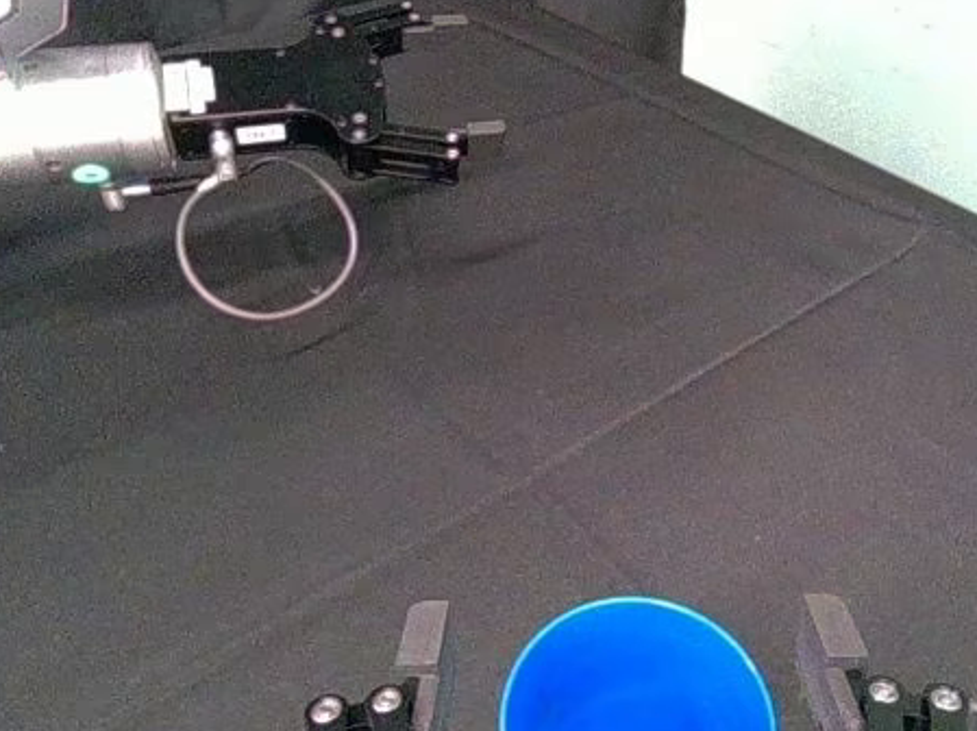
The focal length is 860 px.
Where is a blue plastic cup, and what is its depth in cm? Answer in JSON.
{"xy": [634, 699], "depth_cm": 23.5}
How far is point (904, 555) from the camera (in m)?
0.340
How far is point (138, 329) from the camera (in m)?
0.454
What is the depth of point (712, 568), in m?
0.338
